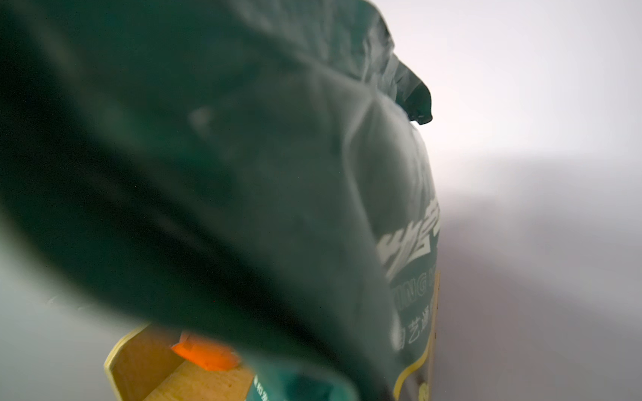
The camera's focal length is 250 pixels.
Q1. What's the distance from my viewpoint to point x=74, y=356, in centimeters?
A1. 47.9 cm

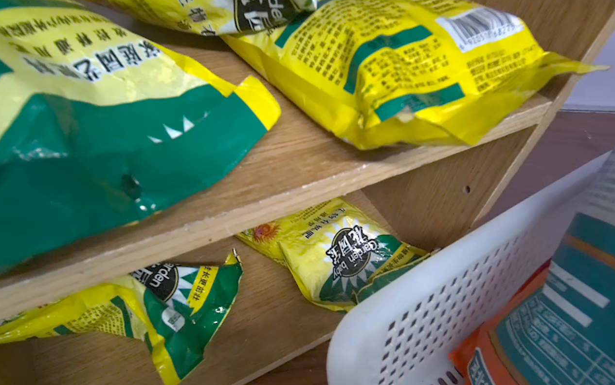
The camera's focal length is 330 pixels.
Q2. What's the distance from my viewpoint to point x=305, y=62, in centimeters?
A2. 13.8 cm

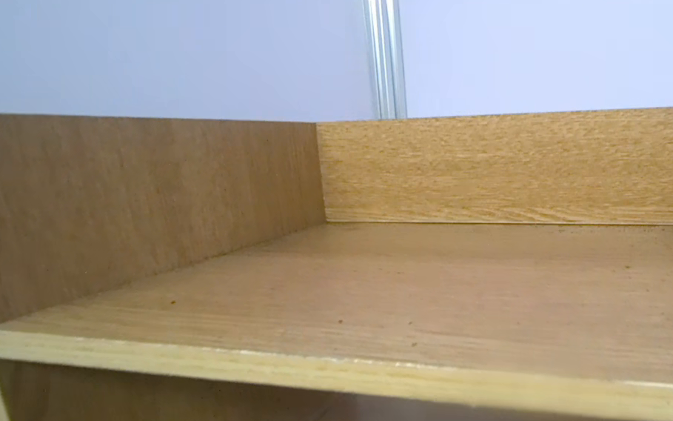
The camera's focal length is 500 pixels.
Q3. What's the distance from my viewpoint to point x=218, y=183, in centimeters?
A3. 36.1 cm

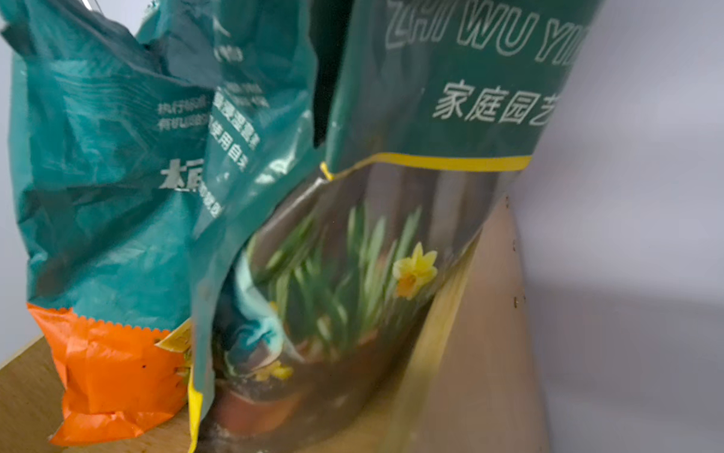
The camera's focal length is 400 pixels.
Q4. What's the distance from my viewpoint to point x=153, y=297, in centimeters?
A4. 19.4 cm

